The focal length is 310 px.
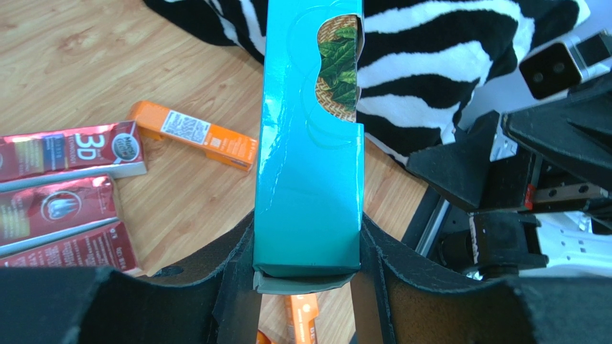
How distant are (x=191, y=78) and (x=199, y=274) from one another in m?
0.460

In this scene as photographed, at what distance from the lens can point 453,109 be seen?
45.9cm

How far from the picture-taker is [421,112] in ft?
1.442

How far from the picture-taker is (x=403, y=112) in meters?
0.443

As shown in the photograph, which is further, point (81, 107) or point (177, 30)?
point (177, 30)

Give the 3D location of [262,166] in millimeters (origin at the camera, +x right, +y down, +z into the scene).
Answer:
(-18, -3, 114)

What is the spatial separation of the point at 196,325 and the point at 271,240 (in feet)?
0.174

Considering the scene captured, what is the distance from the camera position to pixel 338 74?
122 millimetres

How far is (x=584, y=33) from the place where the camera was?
0.448m

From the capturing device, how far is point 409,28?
15.44 inches

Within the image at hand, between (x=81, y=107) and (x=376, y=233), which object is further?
(x=81, y=107)

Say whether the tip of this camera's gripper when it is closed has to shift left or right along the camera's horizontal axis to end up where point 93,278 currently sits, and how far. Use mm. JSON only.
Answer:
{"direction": "left", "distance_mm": 22}

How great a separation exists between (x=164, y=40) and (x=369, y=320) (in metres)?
0.518

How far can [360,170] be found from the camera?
0.115 meters

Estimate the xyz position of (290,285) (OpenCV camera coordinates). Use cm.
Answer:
(-0.7, 4.2, 11.6)

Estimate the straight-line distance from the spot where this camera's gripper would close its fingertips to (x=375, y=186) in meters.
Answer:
0.376

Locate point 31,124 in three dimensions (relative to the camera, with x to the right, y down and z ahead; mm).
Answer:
(-341, -62, 376)

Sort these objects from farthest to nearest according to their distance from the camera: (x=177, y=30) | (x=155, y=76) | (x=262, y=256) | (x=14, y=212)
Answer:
(x=177, y=30) > (x=155, y=76) > (x=14, y=212) > (x=262, y=256)

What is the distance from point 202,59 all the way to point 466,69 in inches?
15.32

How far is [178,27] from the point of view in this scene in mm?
493

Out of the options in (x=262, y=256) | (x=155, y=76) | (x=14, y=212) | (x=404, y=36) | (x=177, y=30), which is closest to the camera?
(x=262, y=256)

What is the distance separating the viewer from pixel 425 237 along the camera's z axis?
50.5cm

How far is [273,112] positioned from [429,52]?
1.160 feet

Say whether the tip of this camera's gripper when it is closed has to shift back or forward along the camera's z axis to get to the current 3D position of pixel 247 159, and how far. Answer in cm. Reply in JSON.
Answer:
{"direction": "forward", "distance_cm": 26.8}

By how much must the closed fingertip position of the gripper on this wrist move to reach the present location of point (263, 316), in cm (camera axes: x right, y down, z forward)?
(-5.8, 15.8, 23.8)

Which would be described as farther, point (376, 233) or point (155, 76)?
point (155, 76)

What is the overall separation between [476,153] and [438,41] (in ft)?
0.637
